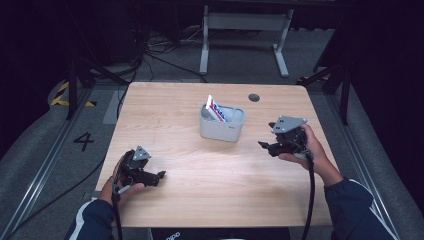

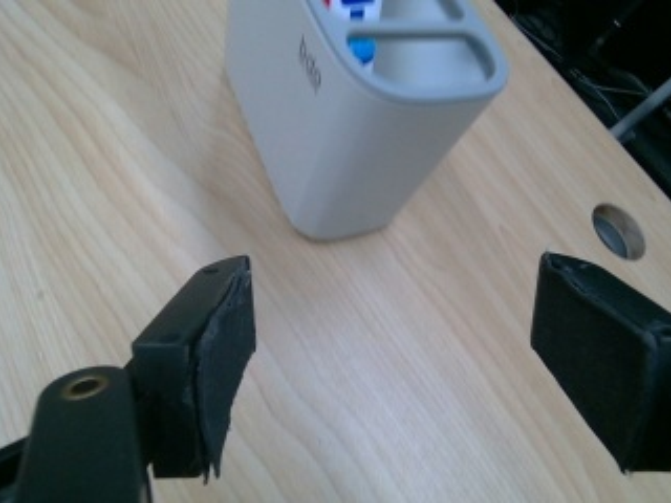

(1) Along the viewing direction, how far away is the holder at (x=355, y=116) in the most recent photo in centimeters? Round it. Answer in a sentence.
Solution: The range from the camera to the holder at (x=355, y=116) in the most recent photo is 16 centimetres.
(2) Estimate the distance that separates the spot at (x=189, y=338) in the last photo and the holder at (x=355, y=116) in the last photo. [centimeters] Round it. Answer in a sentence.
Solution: The holder at (x=355, y=116) in the last photo lies at a distance from the spot at (x=189, y=338) in the last photo of about 12 centimetres.
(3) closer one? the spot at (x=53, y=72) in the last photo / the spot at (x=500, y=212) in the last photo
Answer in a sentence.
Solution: Comparing the spot at (x=53, y=72) in the last photo and the spot at (x=500, y=212) in the last photo, the smaller distance from the camera belongs to the spot at (x=53, y=72) in the last photo.
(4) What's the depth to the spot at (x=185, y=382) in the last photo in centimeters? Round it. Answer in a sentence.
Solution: The distance between the lens and the spot at (x=185, y=382) in the last photo is 7 centimetres.
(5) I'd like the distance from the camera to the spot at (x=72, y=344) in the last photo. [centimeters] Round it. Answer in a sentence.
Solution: The spot at (x=72, y=344) in the last photo sits 19 centimetres from the camera.
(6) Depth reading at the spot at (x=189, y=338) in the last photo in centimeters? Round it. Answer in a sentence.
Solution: The distance between the camera and the spot at (x=189, y=338) in the last photo comes out to 7 centimetres.
